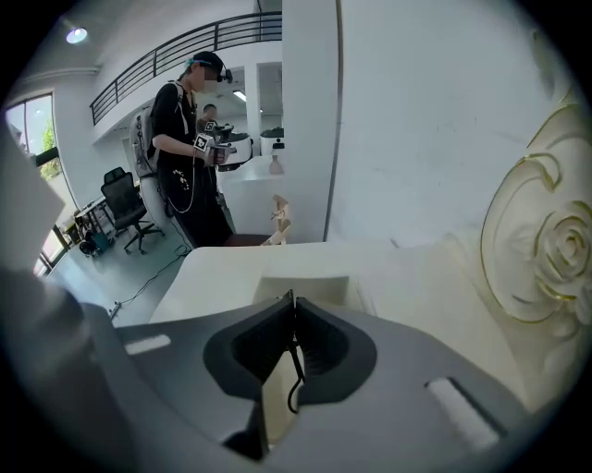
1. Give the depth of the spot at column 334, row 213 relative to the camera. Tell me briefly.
809 mm from the camera.
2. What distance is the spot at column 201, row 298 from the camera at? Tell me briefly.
Roughly 199 mm from the viewpoint.
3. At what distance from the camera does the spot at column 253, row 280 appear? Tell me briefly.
Its depth is about 234 mm.
